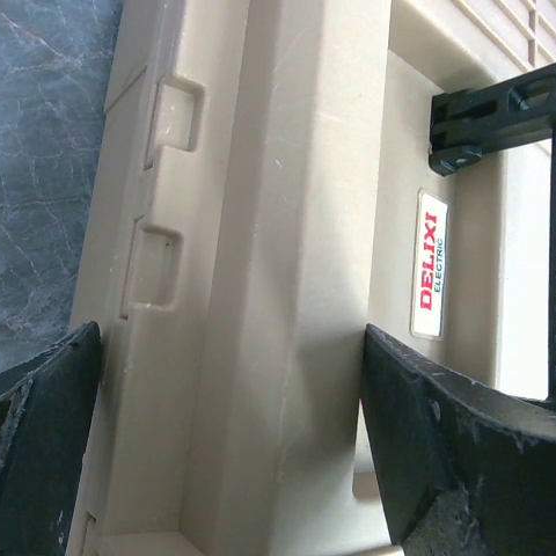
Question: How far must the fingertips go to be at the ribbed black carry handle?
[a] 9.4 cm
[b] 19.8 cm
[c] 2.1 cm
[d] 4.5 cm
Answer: b

